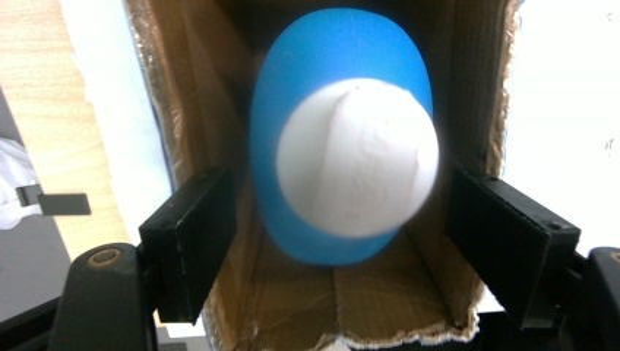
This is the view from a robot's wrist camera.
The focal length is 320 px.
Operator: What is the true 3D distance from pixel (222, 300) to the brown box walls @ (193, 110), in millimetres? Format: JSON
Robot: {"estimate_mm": 65}
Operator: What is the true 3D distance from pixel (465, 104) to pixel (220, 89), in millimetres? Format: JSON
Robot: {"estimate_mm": 98}
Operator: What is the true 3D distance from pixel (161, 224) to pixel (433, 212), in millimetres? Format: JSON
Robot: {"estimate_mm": 108}
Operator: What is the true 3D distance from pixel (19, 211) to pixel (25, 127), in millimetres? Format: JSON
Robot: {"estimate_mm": 992}
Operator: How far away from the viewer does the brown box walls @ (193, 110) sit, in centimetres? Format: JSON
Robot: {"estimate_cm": 10.6}
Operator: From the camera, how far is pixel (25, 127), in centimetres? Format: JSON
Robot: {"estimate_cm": 27.3}
